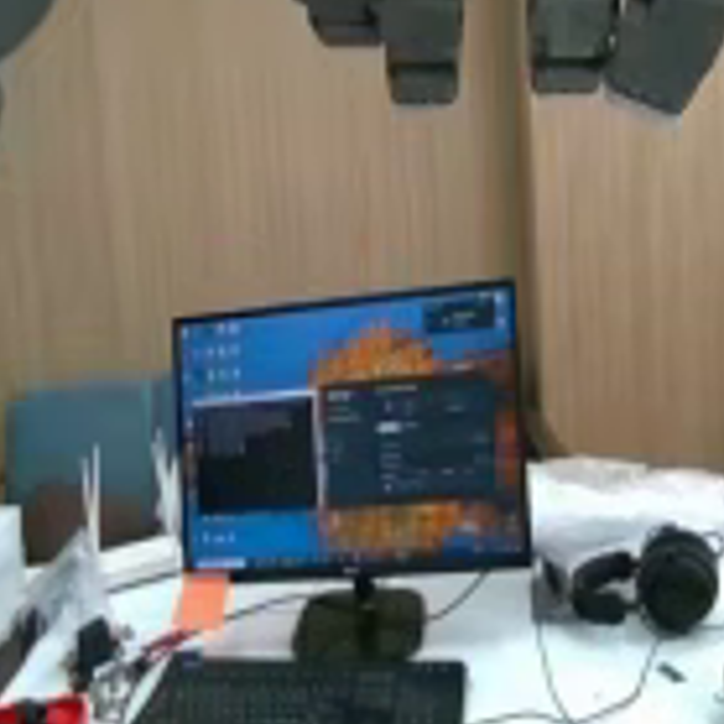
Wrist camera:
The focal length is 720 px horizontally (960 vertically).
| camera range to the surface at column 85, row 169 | 108.6 in. |
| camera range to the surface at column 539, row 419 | 101.3 in. |
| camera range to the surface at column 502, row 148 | 106.9 in. |
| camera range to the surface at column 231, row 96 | 107.1 in. |
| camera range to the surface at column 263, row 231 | 109.1 in. |
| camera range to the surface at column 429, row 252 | 109.0 in. |
